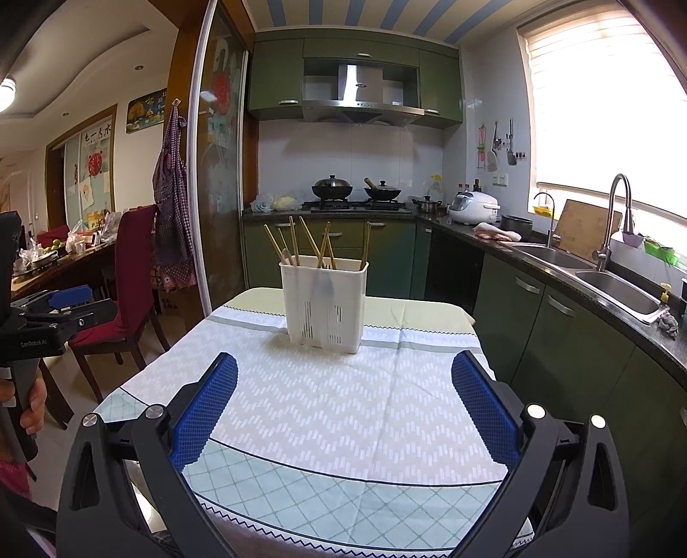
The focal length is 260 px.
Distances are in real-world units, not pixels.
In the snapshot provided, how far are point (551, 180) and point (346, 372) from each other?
1.619 m

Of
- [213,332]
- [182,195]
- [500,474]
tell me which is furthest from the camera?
[182,195]

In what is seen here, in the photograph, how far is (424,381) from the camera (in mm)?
389

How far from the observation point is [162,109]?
5.730 feet

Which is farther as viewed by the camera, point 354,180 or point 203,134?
point 354,180

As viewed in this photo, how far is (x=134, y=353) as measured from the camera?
0.959 metres

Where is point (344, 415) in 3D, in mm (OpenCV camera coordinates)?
(4, 180, 329)

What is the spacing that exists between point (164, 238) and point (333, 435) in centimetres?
135.9

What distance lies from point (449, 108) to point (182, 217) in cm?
211.8

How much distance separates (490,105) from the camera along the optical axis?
1442 mm

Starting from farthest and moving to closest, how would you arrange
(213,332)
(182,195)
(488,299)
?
(182,195) > (488,299) > (213,332)

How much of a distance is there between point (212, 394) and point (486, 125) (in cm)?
228.8

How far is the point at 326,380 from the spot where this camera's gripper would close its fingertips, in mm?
293

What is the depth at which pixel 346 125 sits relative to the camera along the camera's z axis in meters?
2.072

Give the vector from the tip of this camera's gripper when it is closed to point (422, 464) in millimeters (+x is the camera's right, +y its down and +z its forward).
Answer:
(94, 177, 119)

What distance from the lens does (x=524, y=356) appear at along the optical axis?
0.778 m

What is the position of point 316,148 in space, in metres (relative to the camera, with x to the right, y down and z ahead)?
(-0.220, -1.198, 2.124)

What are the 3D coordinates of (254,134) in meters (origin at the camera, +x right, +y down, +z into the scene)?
(-0.751, -1.290, 1.945)

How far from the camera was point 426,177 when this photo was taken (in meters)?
2.290

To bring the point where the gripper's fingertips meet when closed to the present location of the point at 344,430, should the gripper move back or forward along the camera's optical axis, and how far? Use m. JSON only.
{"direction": "forward", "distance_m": 0.177}

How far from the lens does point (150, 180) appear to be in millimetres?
2059

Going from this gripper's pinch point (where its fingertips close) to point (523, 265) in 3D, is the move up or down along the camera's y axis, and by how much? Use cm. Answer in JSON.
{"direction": "up", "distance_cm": 10.2}

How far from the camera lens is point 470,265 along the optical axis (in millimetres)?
1193

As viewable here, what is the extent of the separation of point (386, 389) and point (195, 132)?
123.7cm

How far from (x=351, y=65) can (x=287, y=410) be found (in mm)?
2348

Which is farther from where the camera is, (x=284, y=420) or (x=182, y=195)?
(x=182, y=195)

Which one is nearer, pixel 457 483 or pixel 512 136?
pixel 457 483
